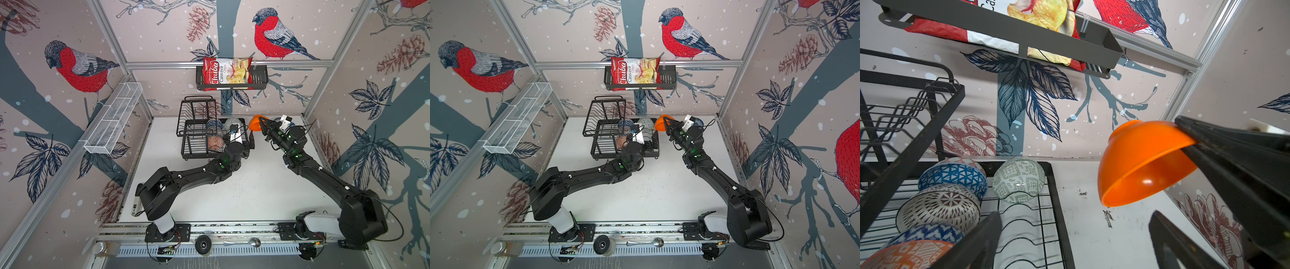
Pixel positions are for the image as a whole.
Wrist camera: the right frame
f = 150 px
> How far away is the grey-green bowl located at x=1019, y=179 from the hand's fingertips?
35.4 centimetres
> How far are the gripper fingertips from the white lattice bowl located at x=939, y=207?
32.6 centimetres
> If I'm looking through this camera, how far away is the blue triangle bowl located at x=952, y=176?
29.0 centimetres
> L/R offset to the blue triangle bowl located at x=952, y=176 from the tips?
23.2 centimetres left
